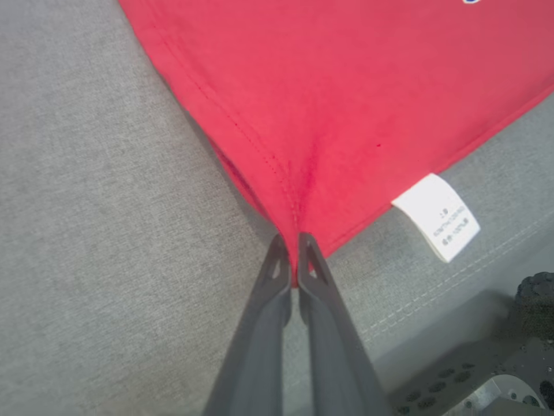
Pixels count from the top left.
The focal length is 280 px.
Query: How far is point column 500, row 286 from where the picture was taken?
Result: Approximately 15.1 cm.
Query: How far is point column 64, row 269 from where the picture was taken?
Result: Approximately 13.7 cm.
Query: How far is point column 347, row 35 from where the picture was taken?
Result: Approximately 17.9 cm.
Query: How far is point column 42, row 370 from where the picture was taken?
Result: Approximately 12.5 cm.
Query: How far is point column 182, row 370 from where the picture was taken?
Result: Approximately 13.1 cm.
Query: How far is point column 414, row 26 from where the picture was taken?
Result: Approximately 18.2 cm.
